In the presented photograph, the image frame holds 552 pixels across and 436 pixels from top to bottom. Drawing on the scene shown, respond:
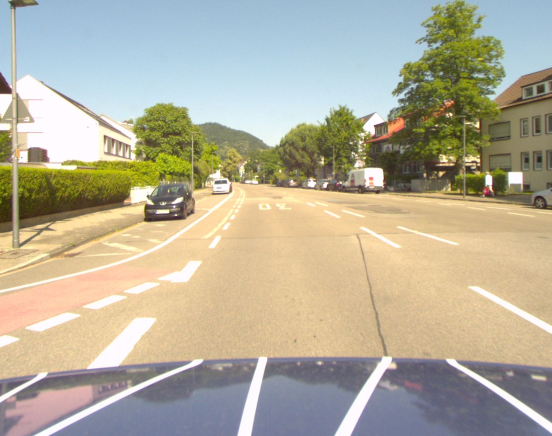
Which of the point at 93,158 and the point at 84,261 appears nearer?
the point at 84,261

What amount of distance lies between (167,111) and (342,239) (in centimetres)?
4052

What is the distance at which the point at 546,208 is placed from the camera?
58.6 ft

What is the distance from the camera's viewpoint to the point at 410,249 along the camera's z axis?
8.55 metres

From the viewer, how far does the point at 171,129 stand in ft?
144

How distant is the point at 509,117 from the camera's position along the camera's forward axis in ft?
105

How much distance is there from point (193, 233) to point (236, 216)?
463cm

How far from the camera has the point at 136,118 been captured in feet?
146

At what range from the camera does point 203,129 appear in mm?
47286

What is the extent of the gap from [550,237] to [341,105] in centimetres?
4765

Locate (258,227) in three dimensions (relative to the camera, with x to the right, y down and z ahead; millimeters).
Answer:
(-616, 276, 12554)

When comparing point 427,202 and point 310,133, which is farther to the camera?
point 310,133

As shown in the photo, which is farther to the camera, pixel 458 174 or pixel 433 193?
pixel 458 174

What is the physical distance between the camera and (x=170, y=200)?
14.6m

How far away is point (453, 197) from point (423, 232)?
2106 cm

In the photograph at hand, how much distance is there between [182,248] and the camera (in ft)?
30.3

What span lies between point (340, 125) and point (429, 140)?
1836cm

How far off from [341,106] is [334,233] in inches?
1873

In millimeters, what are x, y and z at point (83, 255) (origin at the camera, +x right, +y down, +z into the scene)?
(-4649, 882, 8838)

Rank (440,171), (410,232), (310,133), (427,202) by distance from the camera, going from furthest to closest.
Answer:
(310,133), (440,171), (427,202), (410,232)

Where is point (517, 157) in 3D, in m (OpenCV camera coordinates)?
(20.48, -5.25, 31.62)

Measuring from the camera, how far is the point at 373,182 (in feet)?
116

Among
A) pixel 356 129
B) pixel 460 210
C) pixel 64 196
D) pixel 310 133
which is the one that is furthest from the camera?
pixel 310 133
